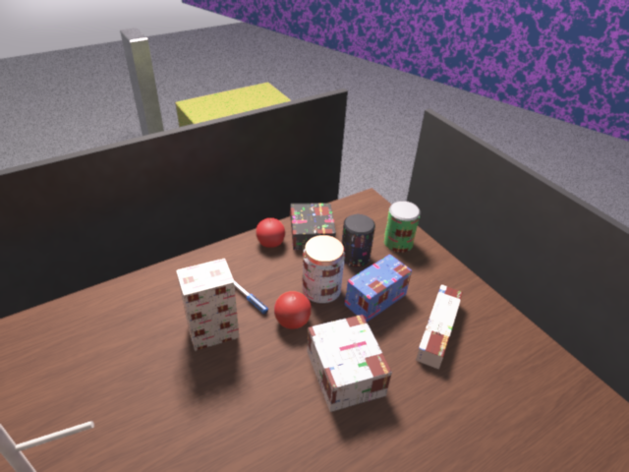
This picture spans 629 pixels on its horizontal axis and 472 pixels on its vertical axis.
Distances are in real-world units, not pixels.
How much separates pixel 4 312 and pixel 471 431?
1.110 meters

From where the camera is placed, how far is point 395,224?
1171 mm

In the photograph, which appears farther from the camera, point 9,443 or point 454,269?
point 454,269

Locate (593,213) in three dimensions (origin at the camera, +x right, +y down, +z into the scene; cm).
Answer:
(59.5, -4.7, 104.6)

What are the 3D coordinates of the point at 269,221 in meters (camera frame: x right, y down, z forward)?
(-0.109, -0.035, 1.191)

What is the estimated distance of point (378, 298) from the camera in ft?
3.378

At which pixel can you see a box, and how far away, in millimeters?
(439, 327), 998 millimeters

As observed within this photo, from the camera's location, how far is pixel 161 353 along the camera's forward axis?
972 millimetres

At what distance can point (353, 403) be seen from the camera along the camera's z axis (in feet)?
2.951

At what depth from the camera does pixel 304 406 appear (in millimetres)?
898

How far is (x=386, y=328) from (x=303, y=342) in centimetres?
18.1

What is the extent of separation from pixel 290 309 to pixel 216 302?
15.3cm

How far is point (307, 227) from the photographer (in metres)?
1.202

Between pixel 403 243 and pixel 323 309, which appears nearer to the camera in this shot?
pixel 323 309

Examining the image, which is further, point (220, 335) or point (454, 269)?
point (454, 269)

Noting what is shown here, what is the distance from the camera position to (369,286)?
102.6cm

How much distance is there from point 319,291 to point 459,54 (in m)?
3.615

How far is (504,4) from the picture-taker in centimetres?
366.4
